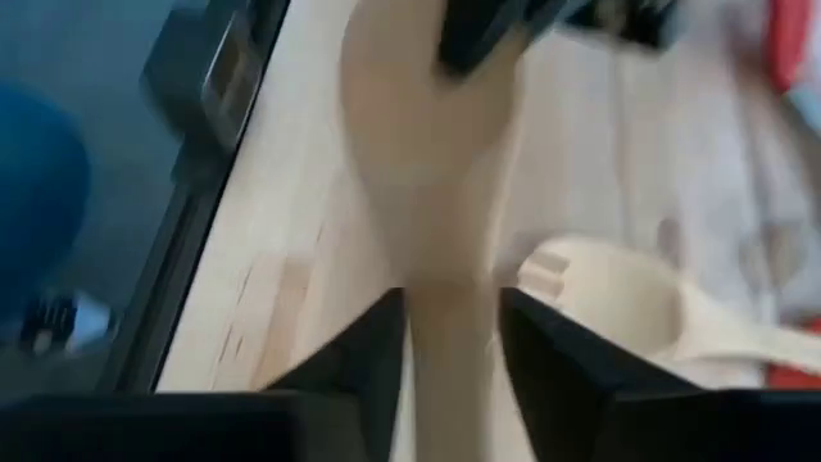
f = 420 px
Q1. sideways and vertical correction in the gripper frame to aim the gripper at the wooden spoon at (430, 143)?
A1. 7 millimeters to the left; 34 millimeters up.

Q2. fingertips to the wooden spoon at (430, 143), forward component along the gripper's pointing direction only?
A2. Approximately 44 millimeters.

